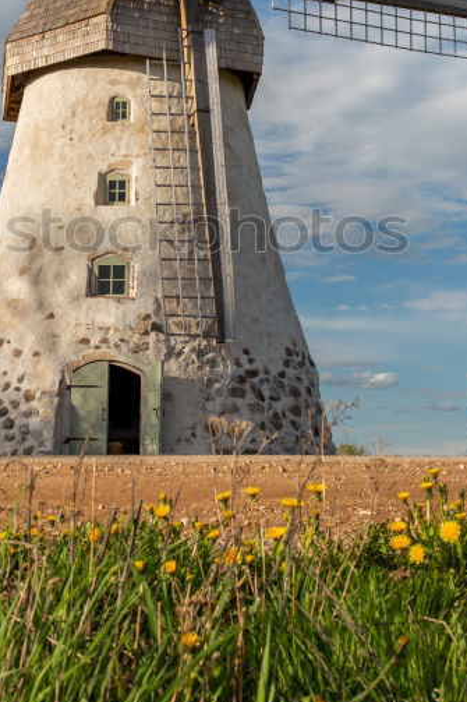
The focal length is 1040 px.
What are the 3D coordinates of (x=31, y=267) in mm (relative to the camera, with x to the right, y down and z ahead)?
(-3411, -1408, 17404)

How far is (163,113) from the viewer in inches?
692

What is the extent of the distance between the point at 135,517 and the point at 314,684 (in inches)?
36.7

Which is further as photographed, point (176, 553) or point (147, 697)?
point (176, 553)

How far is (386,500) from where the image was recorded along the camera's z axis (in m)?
8.26

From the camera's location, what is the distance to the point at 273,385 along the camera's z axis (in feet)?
57.0

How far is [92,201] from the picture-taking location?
1753 cm

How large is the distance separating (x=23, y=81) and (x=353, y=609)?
17.2m

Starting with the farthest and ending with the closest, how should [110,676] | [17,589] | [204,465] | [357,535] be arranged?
[204,465], [357,535], [17,589], [110,676]

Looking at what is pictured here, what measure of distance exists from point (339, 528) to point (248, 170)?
1289cm

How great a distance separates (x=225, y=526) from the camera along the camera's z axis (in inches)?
182

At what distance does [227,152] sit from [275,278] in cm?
236

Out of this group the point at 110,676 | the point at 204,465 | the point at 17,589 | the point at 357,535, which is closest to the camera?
the point at 110,676

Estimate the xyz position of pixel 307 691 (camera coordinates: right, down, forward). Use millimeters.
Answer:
(204, 952, 3085)

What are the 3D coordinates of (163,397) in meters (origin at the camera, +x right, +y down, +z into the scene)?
(-1.10, 0.71, 16.45)

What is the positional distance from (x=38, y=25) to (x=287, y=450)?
349 inches

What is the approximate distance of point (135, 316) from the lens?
1677cm

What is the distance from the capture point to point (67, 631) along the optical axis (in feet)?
9.24

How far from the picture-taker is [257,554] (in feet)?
13.8

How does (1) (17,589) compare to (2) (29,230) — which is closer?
(1) (17,589)

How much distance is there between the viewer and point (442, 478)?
31.4ft

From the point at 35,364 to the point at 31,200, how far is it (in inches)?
122

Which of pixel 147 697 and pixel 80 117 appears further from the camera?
pixel 80 117
